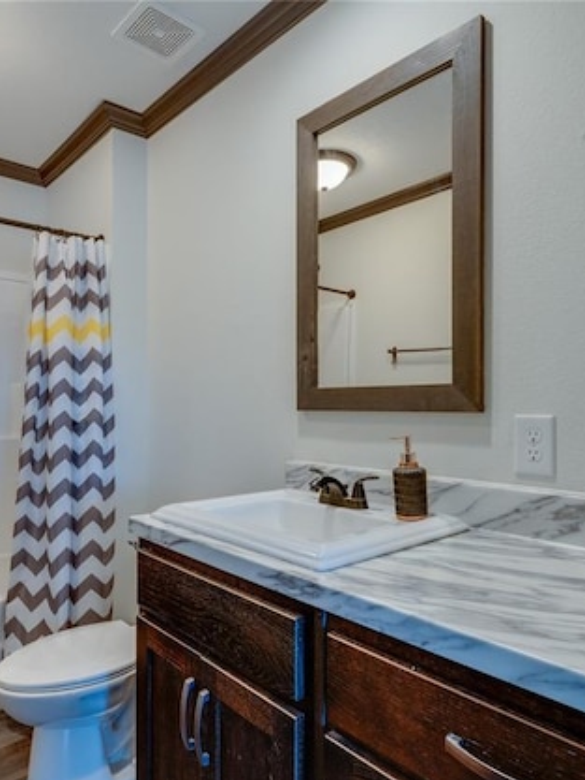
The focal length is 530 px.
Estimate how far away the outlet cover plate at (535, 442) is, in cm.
107.8
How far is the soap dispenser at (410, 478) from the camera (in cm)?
118.7
